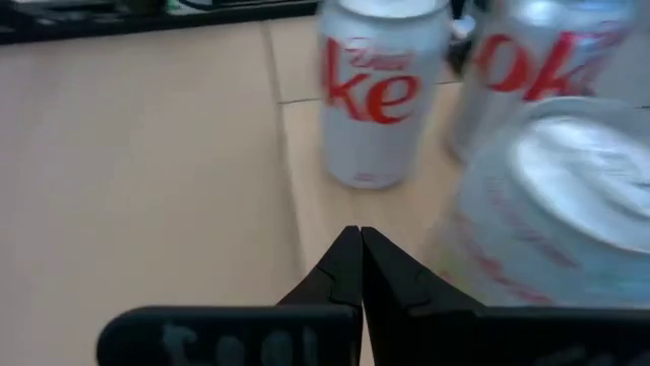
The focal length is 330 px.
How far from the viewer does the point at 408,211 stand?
218 millimetres

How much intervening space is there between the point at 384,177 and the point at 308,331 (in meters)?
0.185

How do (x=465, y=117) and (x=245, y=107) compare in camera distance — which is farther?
(x=245, y=107)

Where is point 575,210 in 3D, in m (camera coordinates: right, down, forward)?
(0.074, 0.008, 0.097)

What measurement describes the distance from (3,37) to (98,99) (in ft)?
0.665

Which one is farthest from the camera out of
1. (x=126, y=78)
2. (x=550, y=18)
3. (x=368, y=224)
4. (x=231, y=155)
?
(x=126, y=78)

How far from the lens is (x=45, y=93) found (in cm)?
37.5

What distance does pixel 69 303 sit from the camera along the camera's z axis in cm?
22.4

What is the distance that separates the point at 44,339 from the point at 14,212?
5.07 inches

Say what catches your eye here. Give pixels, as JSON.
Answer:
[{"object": "white-and-pink can", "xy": [569, 193]}]

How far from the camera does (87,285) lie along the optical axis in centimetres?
23.2

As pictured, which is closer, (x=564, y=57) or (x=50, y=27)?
(x=564, y=57)

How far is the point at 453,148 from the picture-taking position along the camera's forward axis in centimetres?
24.0

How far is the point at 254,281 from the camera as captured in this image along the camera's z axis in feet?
0.756

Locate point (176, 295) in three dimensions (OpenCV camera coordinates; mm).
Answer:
(-105, 76, 225)

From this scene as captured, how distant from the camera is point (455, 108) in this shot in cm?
22.9

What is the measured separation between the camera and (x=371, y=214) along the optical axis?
0.218 meters

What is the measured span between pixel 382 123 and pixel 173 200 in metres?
0.198
